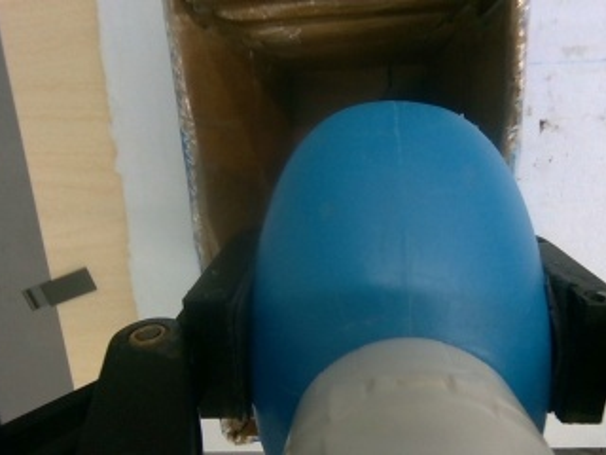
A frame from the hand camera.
**Estimate the distance between the camera and the surface at <74, 372>. Give it in cm.**
Roughly 38.0 cm from the viewpoint.

**quick check: the surface at <487, 48> or the surface at <279, 256> closer to cam?**
Looks like the surface at <279, 256>.

**Check whether the surface at <404, 23> lies at a greater depth than the surface at <0, 395>.**
no

**how far the surface at <74, 372> from the surface at <0, 395>
Give it in cm.**
Close to 106.2 cm.

